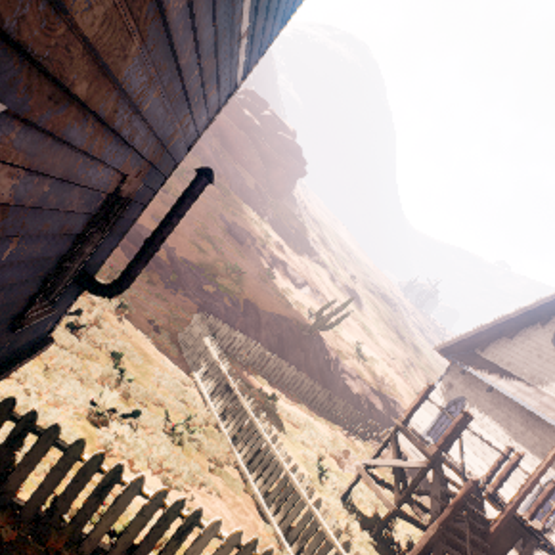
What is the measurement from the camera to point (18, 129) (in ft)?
8.70

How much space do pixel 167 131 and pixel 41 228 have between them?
192 cm

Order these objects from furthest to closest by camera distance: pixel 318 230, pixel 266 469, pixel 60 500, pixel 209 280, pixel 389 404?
pixel 318 230 > pixel 389 404 > pixel 209 280 > pixel 266 469 > pixel 60 500

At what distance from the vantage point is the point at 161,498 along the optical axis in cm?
632

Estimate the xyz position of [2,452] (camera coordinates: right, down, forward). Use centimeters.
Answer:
(-264, 169, 585)

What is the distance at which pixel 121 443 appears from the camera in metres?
8.90

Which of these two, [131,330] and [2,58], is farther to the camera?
[131,330]

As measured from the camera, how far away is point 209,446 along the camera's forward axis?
11517 mm

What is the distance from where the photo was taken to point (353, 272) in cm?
6315

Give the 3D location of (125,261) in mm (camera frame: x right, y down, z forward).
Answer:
(-5961, -609, 23948)

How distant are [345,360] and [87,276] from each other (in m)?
24.6

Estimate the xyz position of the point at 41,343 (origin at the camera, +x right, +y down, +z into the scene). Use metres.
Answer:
(-2.87, 0.81, 7.41)

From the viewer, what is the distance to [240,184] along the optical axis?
46.4 metres

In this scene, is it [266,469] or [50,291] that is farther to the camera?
[266,469]

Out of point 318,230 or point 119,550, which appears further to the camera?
point 318,230

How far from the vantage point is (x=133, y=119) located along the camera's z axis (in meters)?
4.26

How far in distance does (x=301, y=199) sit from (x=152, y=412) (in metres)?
54.5

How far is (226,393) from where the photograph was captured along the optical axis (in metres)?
13.9

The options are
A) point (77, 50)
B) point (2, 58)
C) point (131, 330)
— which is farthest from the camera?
point (131, 330)

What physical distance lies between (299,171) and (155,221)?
31027 mm

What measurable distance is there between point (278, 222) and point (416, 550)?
38.3 m

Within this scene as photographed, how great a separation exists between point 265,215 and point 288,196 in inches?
524

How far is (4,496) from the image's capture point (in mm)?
5932
